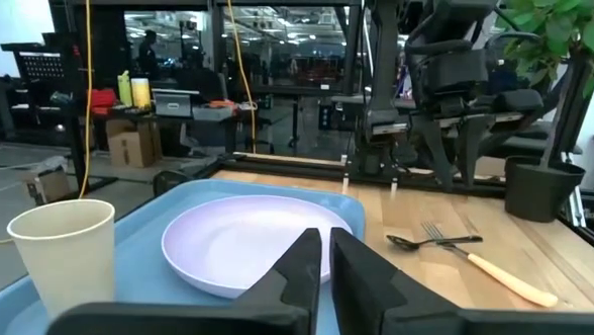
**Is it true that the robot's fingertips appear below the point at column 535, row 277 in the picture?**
No.

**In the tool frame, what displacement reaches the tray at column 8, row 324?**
Move 284 mm to the left, 176 mm down and 149 mm forward.

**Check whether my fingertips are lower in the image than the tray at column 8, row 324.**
No.

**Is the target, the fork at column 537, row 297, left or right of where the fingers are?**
Right, judging by the image.

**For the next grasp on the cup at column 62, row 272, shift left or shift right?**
The answer is left.

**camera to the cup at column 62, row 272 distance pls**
Approximately 286 mm.

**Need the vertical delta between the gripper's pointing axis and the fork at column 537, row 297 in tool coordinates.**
A correction of 197 mm down.

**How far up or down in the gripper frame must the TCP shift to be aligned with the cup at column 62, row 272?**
In the gripper's frame, the vertical correction needed to align with the cup at column 62, row 272 is 115 mm down.

